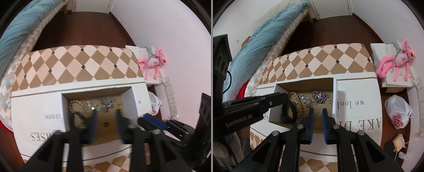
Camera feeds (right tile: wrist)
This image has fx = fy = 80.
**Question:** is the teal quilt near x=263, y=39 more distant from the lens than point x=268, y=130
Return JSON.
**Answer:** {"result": true}

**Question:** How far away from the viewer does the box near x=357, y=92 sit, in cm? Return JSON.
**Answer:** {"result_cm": 21.4}

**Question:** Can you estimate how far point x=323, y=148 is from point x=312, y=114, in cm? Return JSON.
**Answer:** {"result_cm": 15.0}

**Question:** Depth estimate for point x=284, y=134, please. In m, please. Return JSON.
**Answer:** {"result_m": 0.072}

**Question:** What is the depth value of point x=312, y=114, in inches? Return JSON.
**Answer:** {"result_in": 4.3}

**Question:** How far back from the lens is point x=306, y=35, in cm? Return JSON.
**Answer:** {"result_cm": 125.9}

